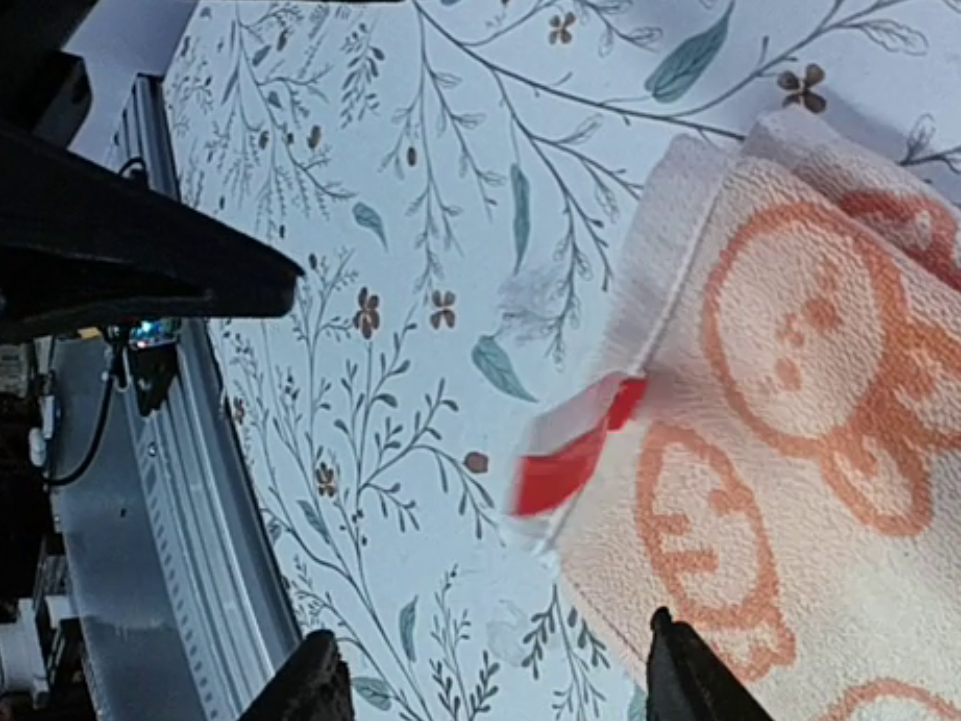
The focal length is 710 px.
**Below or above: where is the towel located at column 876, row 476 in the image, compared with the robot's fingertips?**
above

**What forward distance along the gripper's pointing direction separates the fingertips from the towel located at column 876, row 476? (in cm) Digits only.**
3.4

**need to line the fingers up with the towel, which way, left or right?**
right

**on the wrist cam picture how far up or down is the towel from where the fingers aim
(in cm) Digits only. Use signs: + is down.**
-0.2

